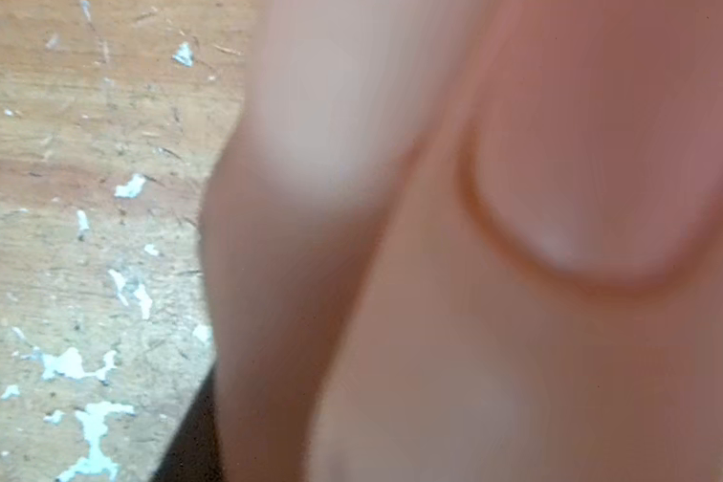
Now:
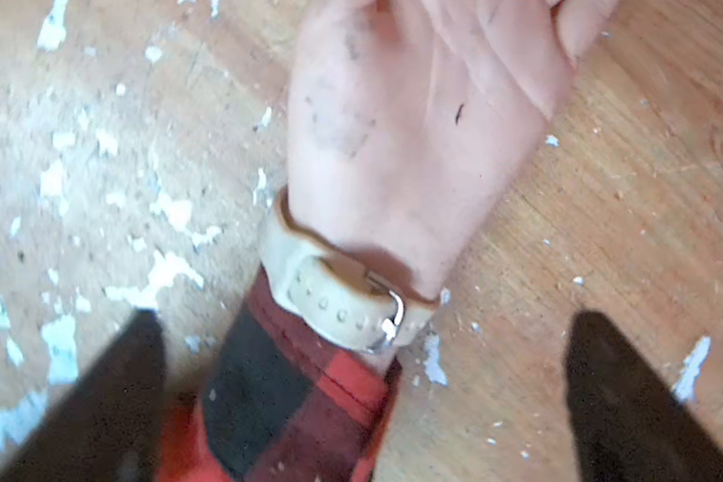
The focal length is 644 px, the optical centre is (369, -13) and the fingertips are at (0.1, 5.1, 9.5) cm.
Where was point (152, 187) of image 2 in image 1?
[34, 358]
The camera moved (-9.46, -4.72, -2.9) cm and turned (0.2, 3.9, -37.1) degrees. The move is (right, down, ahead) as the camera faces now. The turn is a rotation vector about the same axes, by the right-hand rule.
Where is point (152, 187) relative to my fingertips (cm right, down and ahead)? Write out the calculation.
Match in image 1: (34, 358)
Lens distortion: small
Without the rotation = (34, 358) rotated by (-0.2, -3.9, 37.1) degrees = (-190, 74)
Disparity in x = -190 − 152 = -342 px
Pixels from centre = -190 − 369 = -559 px
Depth = (focal length × move right − pixels from centre × move ahead) ÷ disparity = (644 × (-9.46) − (-559) × (-2.9)) ÷ (-342) = (-6092.24 − 1621.1) ÷ (-342) = -7713.34 ÷ (-342) = 22.6 cm
Right of the camera ≈ -7.6 cm
Down from the camera ≈ 6.6 cm
Offset = (right, down, depth) − fingertips = (-7.6, 6.6, 22.6) − (0.1, 5.1, 9.5) = (-7.7, 1.5, 13.1) cm
If I closed now, would that point be between the fingertips? no
